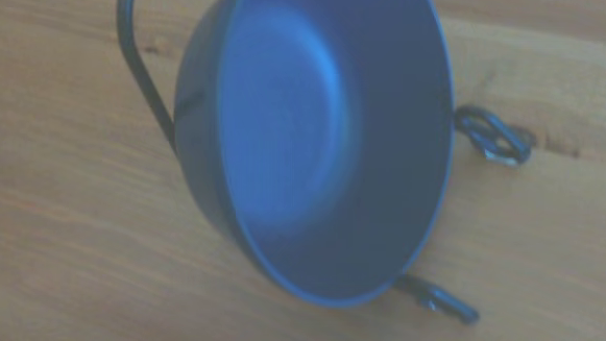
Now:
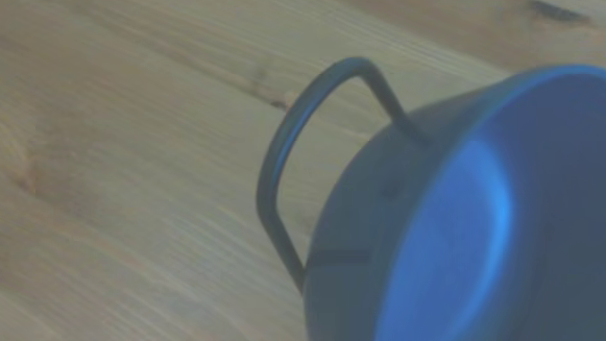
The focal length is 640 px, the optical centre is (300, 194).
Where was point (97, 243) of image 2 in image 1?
[5, 198]
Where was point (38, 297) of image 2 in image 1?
out of view
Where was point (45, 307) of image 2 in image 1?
out of view
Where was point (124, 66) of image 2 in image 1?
[10, 43]
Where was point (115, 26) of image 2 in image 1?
out of view
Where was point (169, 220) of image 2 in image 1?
[70, 166]
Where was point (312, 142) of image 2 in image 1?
hidden
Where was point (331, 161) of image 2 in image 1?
hidden
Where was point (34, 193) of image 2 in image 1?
out of view
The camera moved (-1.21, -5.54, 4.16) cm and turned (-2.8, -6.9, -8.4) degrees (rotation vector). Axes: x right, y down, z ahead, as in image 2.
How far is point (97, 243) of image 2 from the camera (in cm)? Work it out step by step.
Match in image 1: (5, 198)
Lens distortion: small
With the camera's turn undone = (5, 198) rotated by (2.8, 6.9, 8.4) degrees = (98, 132)
Parallax in y = 132 − 243 = -111 px
Pixels from centre = 132 − 194 = -62 px
Depth = (focal length × move down − pixels from centre × move ahead) / parallax = (640 × (-5.54) − (-62) × 4.16) / (-111) = (-3545.6 − (-257.92)) / (-111) = -3287.68 / (-111) = 29.6 cm
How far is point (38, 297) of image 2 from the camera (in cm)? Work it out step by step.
Match in image 1: out of view, so can't triangulate
Depth ≈ 29.5 cm
